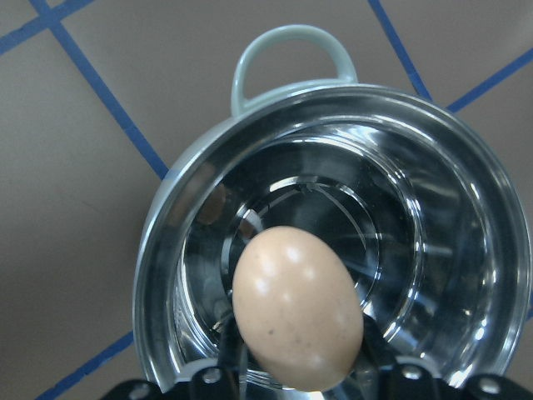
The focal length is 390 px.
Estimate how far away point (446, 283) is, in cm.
28.4
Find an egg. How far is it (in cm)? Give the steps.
Position in the image: (296, 308)
Endpoints: (239, 328), (355, 290)
Span in pixels = sqrt((355 - 239)^2 + (328 - 290)^2) = 122 px
Physical span ≈ 4.5 cm
Distance from the camera = focal length * physical span / span in pixels = 390 * 4.5 / 122 = 14.4 cm
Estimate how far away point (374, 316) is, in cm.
31.5
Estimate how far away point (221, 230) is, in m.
0.306
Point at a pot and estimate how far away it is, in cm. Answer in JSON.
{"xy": [367, 167], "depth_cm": 28.9}
